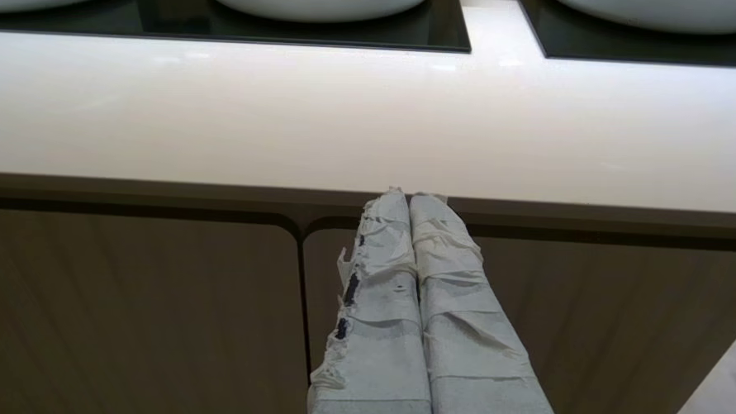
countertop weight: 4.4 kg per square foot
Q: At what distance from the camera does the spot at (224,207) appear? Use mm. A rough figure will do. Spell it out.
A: four hundred thirty-two millimetres
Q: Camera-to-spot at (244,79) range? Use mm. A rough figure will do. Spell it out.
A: five hundred fifty-five millimetres
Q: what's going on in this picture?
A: a gripper with fingers wrapped in worn white tape is in front of a pale countertop with brown cabinets below and white rounded dishes on dark mats on top.
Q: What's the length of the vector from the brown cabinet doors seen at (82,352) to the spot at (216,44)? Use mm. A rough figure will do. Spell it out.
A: three hundred seventy millimetres
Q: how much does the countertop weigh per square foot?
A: 4.4 kg
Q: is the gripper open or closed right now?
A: closed
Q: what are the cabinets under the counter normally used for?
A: storing things
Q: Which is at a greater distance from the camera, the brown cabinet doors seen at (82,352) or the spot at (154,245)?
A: the brown cabinet doors seen at (82,352)
